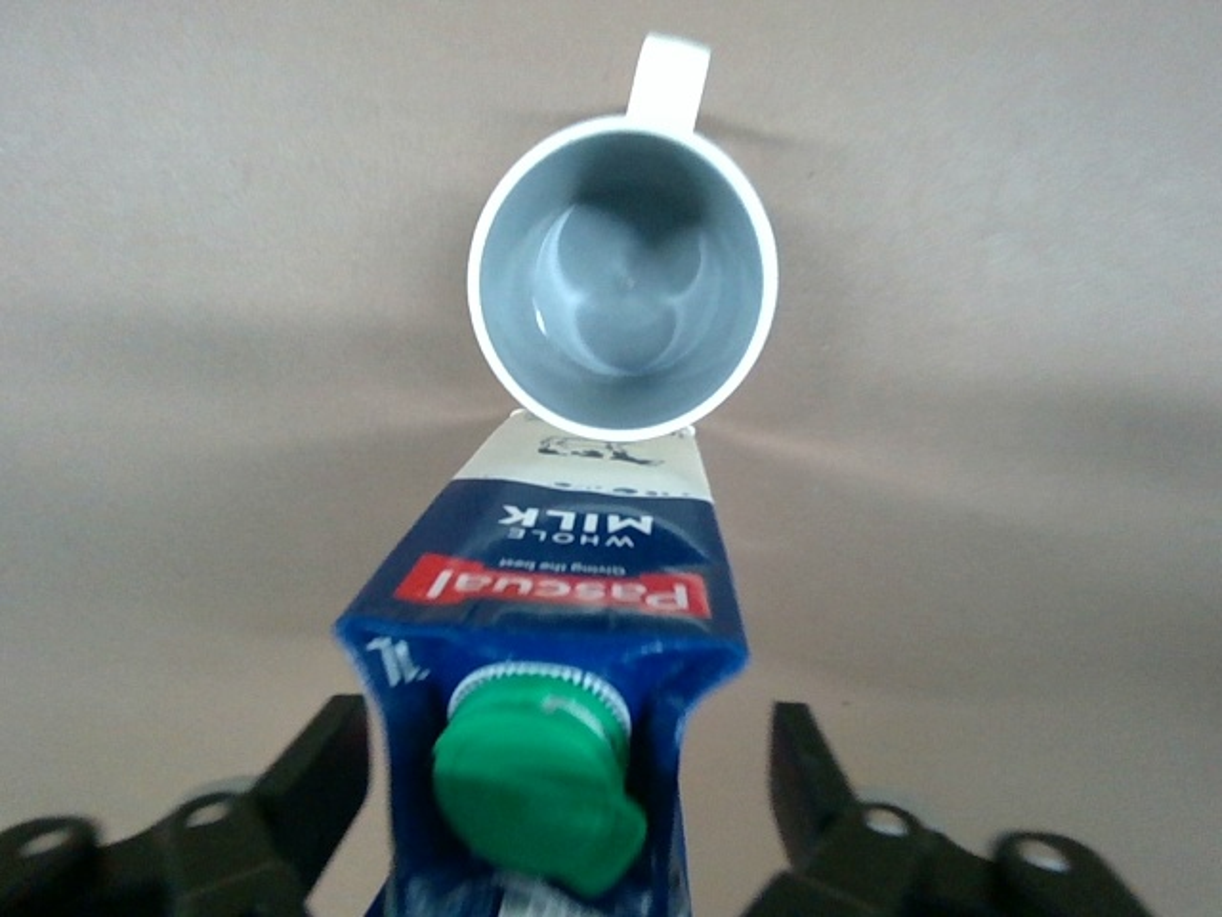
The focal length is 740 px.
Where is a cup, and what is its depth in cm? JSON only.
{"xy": [625, 297], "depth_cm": 27.4}
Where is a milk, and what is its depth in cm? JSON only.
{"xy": [573, 595], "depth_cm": 12.7}
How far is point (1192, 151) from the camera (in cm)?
25.8
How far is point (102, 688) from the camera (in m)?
0.33
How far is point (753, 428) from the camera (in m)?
0.29
